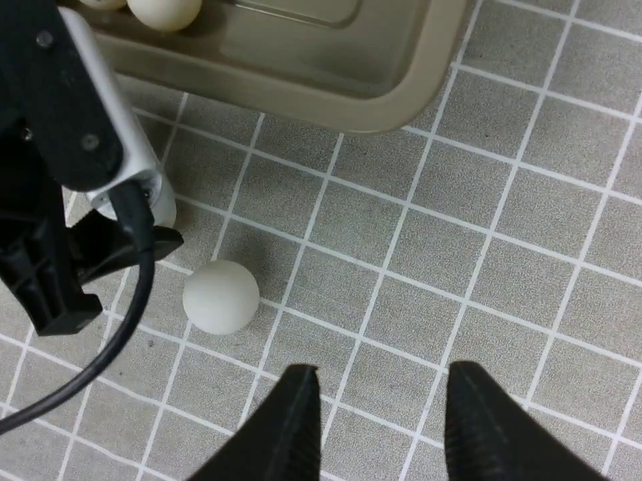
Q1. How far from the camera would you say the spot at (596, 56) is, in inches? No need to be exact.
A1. Approximately 12 inches.

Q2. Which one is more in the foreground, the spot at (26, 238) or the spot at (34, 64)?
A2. The spot at (34, 64).

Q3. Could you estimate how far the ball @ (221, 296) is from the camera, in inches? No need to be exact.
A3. Approximately 13 inches.

